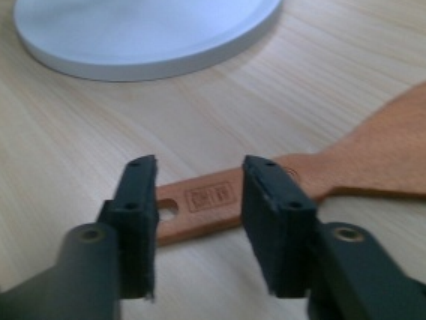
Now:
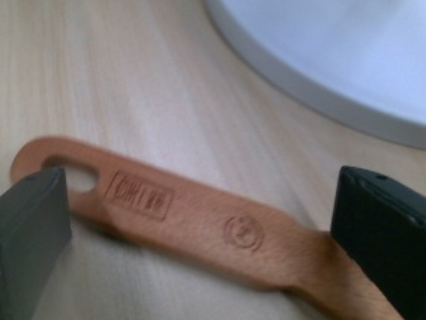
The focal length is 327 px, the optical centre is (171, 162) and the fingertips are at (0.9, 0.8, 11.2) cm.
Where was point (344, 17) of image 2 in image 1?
[112, 14]
